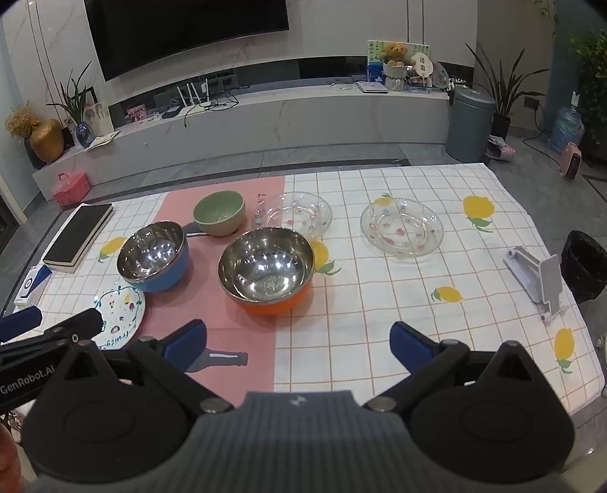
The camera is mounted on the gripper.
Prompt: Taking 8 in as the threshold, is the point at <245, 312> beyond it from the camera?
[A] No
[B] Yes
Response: [B] Yes

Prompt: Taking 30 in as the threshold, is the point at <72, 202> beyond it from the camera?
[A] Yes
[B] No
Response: [A] Yes

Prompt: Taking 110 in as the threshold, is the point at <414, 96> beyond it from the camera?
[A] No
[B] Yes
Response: [A] No

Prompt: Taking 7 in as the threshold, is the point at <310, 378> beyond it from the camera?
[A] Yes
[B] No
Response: [A] Yes

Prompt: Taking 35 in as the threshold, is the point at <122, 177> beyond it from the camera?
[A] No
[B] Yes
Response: [B] Yes

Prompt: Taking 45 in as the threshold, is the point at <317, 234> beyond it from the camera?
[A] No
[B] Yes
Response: [A] No

